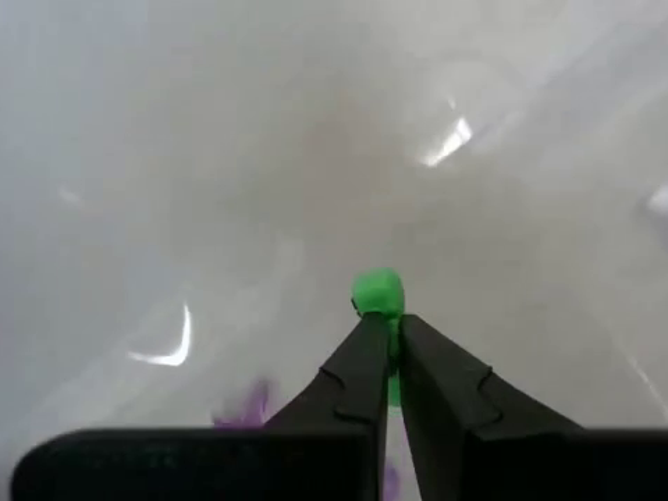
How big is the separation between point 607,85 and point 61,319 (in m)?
0.20

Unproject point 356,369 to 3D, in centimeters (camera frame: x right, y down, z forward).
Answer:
(0.4, 2.0, 7.5)

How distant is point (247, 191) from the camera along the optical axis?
146 millimetres

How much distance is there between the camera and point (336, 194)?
14.5 cm

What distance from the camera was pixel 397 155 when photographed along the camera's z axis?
0.464ft

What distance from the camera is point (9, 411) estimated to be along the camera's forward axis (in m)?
0.17

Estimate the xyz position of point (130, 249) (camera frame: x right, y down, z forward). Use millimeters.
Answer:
(-68, 0, 152)

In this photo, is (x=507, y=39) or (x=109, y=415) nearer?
(x=507, y=39)

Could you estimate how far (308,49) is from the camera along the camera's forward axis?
13.5 cm

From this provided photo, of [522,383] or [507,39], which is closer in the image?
[507,39]

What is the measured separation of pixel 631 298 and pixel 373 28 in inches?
4.86

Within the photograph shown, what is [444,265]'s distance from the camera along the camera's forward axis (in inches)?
5.88

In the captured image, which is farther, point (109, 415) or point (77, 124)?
point (109, 415)

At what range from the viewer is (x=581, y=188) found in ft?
0.46

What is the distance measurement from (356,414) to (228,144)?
10.5 cm

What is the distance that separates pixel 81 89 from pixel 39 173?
0.03 m

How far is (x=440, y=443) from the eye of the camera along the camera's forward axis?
0.229 ft

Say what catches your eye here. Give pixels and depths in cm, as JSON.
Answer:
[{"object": "green trinket", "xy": [377, 295], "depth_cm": 10.8}]
